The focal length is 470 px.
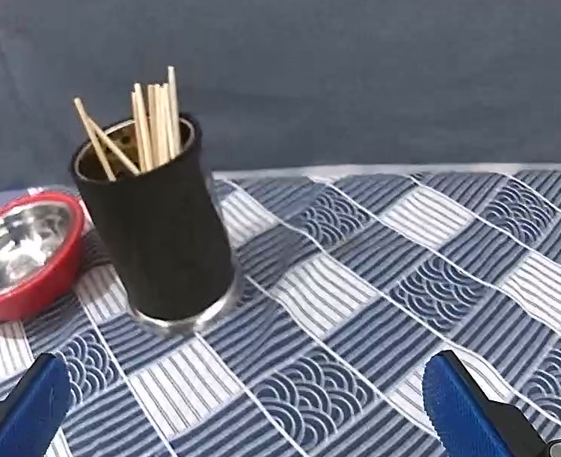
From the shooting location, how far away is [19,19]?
46.0 centimetres

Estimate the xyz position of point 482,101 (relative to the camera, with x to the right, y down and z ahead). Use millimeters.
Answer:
(225, -138, 466)

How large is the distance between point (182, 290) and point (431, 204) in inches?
11.06

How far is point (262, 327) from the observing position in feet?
1.30

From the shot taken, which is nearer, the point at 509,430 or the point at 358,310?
the point at 509,430

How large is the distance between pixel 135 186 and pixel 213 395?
0.17 metres

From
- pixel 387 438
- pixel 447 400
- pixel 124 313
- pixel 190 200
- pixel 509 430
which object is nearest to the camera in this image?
pixel 509 430

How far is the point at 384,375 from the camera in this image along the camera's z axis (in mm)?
346

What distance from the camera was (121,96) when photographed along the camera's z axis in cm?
52.2

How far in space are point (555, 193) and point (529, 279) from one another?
0.443 feet

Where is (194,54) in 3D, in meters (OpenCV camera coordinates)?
(-0.092, -0.190, 0.477)

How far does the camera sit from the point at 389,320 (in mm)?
386

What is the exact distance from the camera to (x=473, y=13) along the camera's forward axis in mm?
403

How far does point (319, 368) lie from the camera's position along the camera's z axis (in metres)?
0.36

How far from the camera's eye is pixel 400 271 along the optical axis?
1.400 feet

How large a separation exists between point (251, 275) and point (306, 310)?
7.1 cm

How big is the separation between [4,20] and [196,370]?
1.555 feet

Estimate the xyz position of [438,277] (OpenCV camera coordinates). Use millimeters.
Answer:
(147, 45, 414)

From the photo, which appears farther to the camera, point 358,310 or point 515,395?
point 358,310

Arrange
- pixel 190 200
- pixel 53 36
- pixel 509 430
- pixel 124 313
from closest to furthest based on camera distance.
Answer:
pixel 509 430 < pixel 190 200 < pixel 124 313 < pixel 53 36

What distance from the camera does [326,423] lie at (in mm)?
322

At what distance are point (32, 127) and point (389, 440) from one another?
0.58 m
